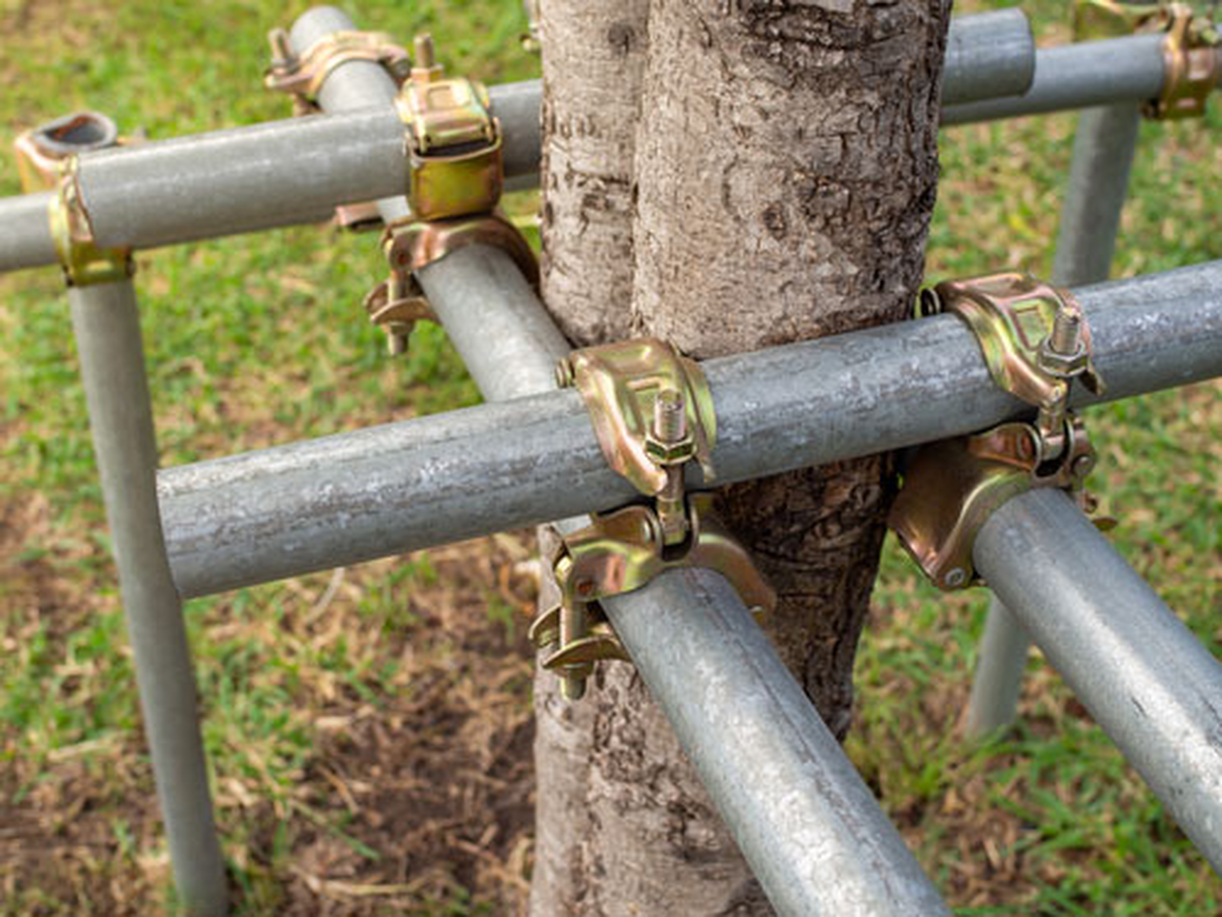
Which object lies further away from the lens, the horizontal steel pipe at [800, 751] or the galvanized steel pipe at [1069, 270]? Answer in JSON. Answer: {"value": "galvanized steel pipe"}
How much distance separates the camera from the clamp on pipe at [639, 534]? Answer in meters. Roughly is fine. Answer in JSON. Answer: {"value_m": 1.0}
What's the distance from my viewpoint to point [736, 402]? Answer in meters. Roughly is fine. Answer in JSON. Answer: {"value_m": 1.0}
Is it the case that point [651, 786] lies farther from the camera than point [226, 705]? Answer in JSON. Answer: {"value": false}
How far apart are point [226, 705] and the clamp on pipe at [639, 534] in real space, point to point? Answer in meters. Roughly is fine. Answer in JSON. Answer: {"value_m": 1.2}
